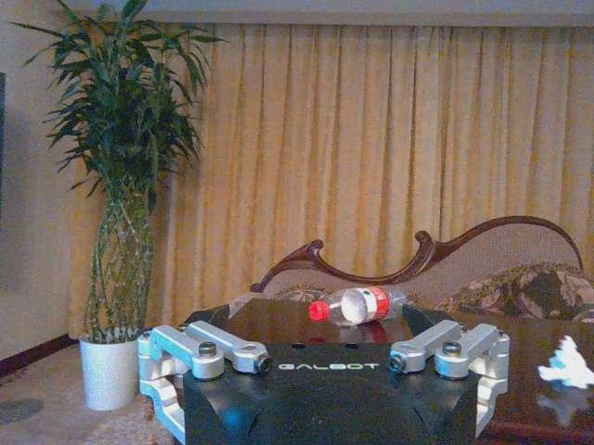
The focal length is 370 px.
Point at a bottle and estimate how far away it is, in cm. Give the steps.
Pixel: (354, 306)
Endpoints: (356, 287), (359, 323)
Size in pixels = sqrt((359 - 356)**2 + (323 - 287)**2) = 36 px
Actual size ~ 6.2 cm
Depth = focal length * actual size / size in pixels = 370 * 6.2 / 36 = 63.7 cm
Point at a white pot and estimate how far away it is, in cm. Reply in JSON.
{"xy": [109, 365], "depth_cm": 180.2}
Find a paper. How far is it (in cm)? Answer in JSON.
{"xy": [568, 368], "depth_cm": 43.2}
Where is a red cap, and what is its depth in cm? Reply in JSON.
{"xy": [318, 308], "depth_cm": 58.8}
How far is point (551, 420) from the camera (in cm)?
35.6
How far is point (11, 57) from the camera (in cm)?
209.0
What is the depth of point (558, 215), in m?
2.371
